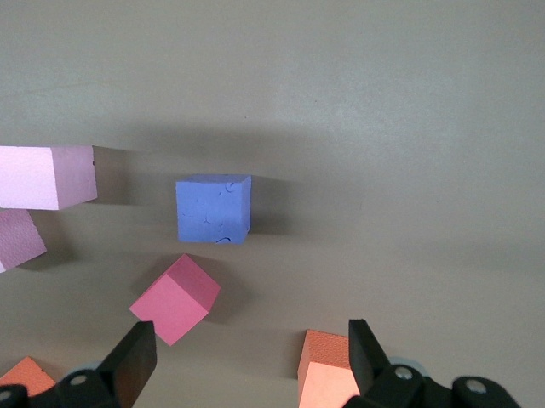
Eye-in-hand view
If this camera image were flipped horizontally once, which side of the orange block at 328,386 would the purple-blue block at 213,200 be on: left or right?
Right
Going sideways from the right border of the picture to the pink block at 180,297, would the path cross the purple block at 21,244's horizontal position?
No
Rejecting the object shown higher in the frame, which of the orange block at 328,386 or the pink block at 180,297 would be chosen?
The orange block
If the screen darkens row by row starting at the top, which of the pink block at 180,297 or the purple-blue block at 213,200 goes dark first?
The purple-blue block
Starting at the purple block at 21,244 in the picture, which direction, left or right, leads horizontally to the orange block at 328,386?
Right
